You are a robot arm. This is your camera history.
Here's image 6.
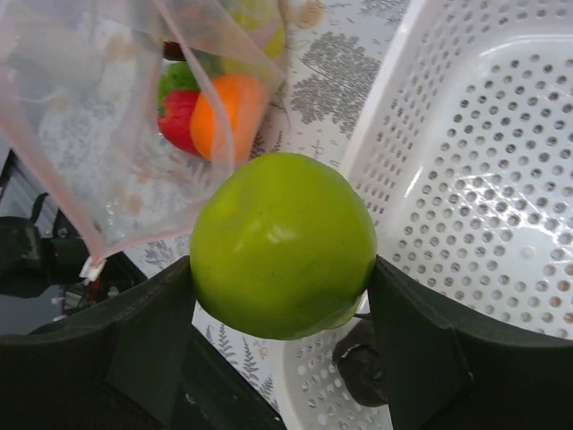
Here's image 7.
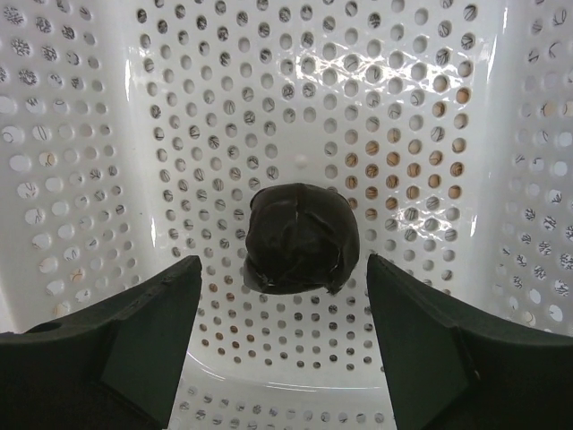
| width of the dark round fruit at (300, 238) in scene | 5 centimetres |
